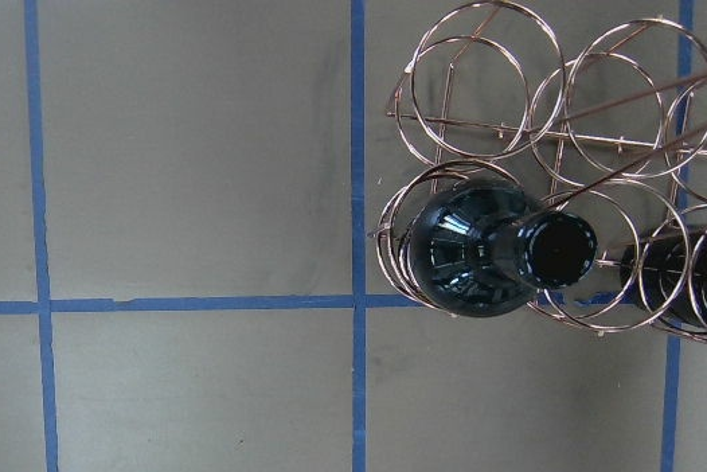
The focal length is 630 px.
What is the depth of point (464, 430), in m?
0.49
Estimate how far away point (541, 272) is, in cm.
22.2
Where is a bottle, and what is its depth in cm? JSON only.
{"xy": [485, 248], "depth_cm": 27.5}
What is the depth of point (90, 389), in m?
0.49
